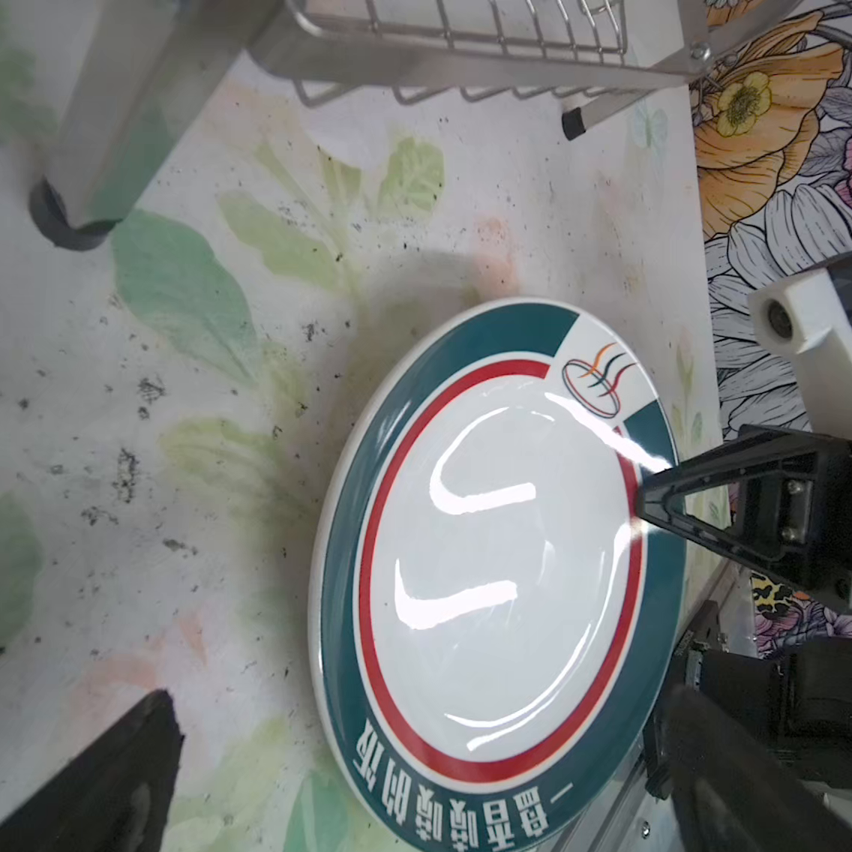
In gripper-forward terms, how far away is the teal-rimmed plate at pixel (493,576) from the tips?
10.6 centimeters
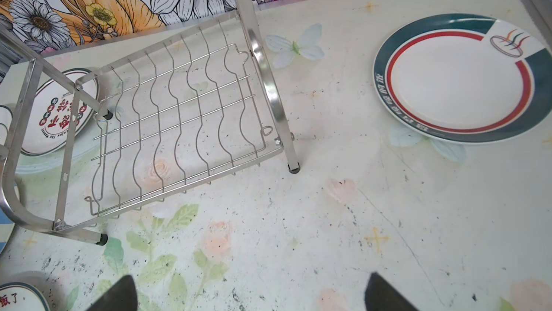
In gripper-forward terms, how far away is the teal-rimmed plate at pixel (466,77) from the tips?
28.2 centimeters
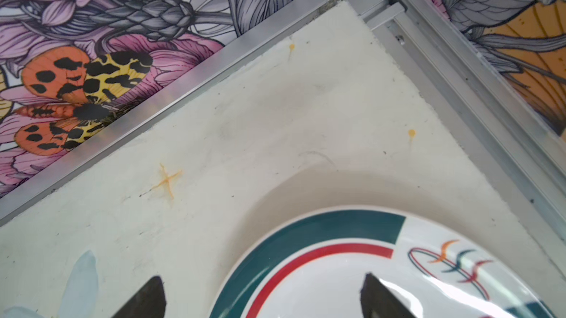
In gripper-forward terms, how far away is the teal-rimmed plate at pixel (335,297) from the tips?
3.8 centimeters
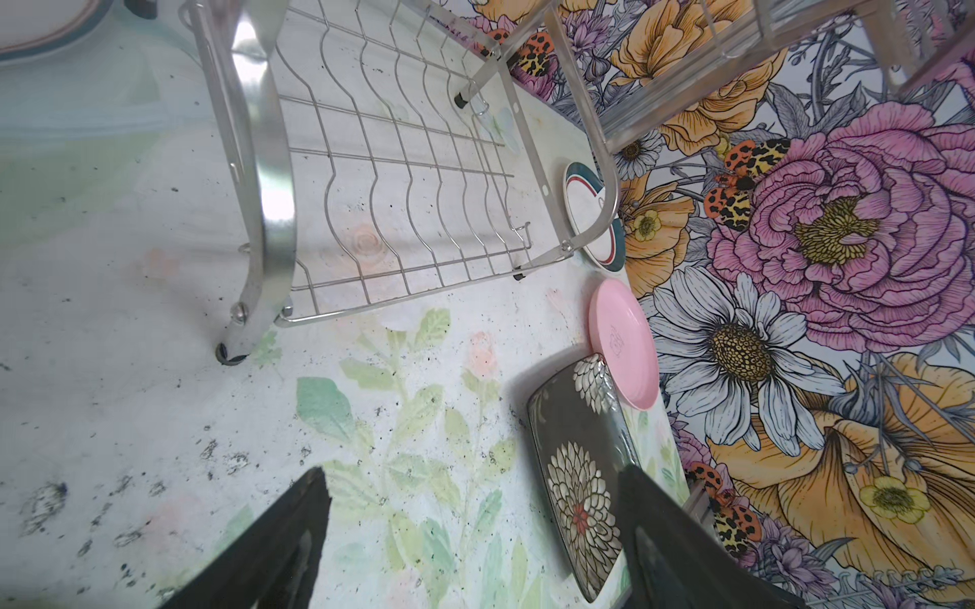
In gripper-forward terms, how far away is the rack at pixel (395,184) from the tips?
28.3 centimeters
